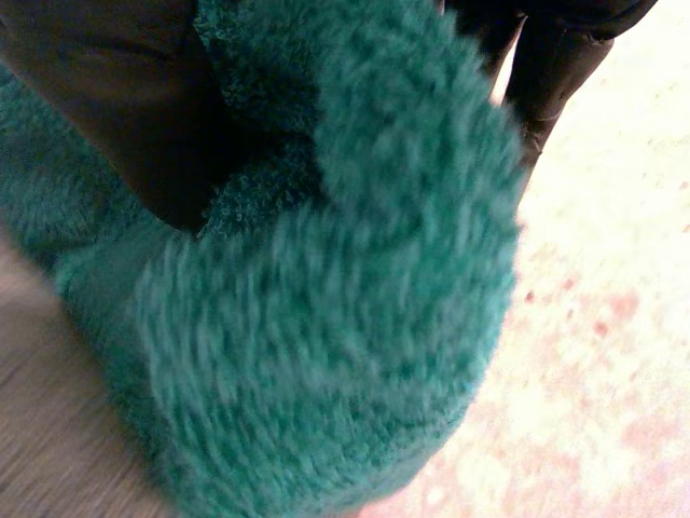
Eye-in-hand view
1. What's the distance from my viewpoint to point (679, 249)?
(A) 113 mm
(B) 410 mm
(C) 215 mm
(B)
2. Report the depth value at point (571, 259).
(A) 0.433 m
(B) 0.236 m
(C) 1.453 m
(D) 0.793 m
(A)
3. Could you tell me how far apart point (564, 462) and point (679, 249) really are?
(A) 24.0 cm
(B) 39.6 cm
(A)
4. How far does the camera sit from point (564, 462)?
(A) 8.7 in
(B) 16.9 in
(B)
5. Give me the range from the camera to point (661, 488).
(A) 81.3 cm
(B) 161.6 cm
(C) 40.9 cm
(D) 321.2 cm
(C)
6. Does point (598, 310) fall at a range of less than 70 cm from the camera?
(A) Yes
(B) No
(A)
